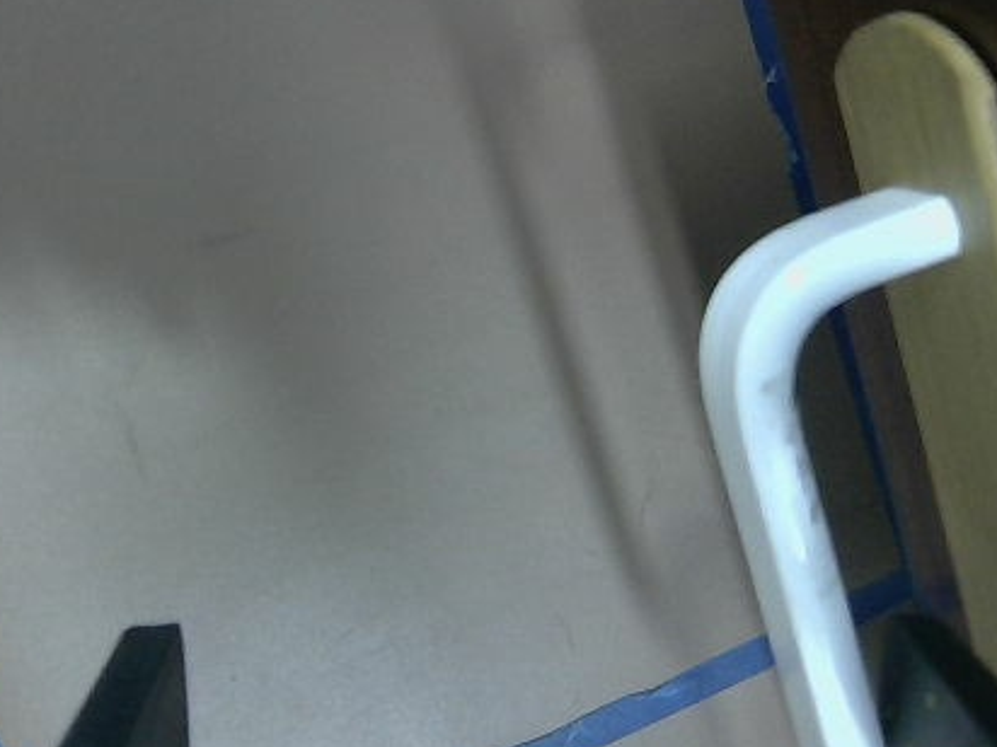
Is the white handle at (777, 429) right of the gripper or left of it?
[A] left
[B] right
[B] right
In gripper-forward terms, how far away is the white handle at (777, 429) from the tips, in millimetres?
11 millimetres
